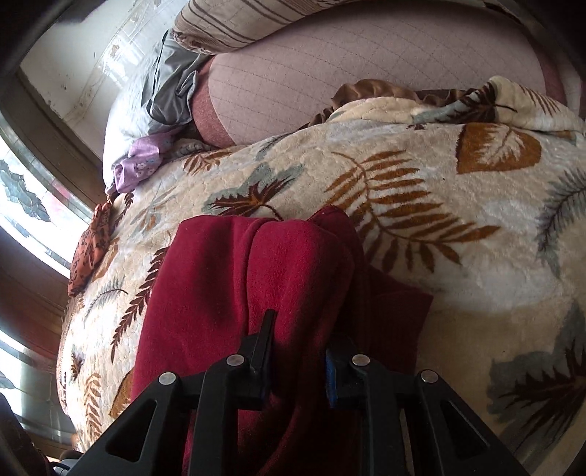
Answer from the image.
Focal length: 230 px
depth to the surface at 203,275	141 mm
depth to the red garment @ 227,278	138 mm
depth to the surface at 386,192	188 mm
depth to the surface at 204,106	348 mm
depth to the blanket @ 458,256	135 mm
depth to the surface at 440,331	120 mm
